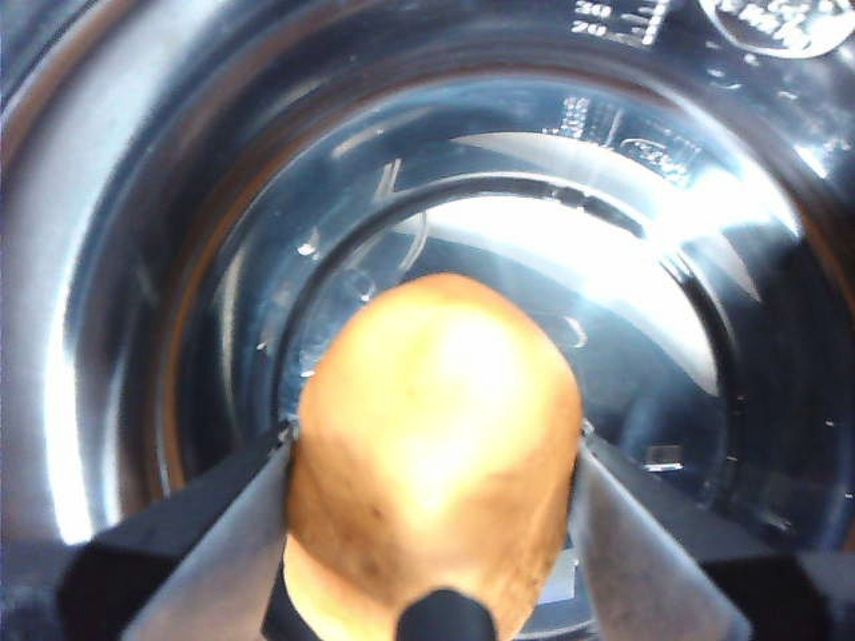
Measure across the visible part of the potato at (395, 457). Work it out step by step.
Actual size ~ 5.4 cm
Edges: (292, 448), (571, 474)
Apparent size = sqrt((571 - 292)**2 + (474 - 448)**2) = 280 px
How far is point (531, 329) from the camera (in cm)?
11.6
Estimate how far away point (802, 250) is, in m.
0.161
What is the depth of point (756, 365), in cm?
18.2
